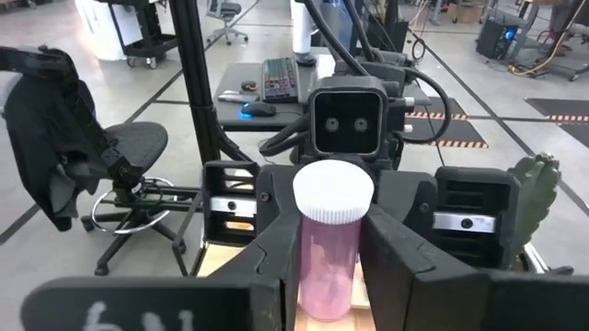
Estimate the camera's range to pixel [334, 203]. Round it.
Answer:
Depth: 0.1m.
How far from pixel [148, 108] is pixel [163, 73]? Round it.
Answer:
It comes to 1.0m.
How much deeper does pixel [163, 73] sit in the image than pixel [148, 108]? Round it.
Answer:
0.7m, approximately.
